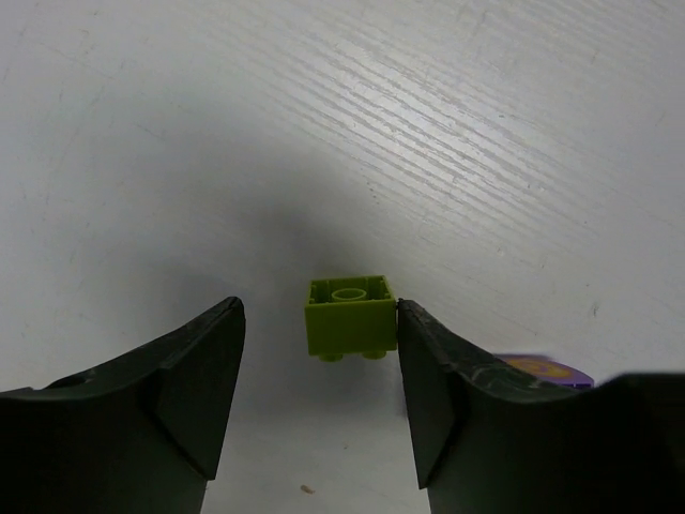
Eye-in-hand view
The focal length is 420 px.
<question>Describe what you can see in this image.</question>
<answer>A small green toy brick is between two dark gripper fingers, close to the right one. Behind the right finger, part of a purple object with an orange pattern is visible. The surface underneath is pale, with faint wood grain and a few marks.</answer>
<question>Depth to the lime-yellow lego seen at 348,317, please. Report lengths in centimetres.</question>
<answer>Approximately 14.5 cm.</answer>
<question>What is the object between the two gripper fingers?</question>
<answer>A green toy brick</answer>
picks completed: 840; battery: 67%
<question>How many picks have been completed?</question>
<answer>840 picks</answer>
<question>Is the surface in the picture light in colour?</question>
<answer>Yes, it's pale.</answer>
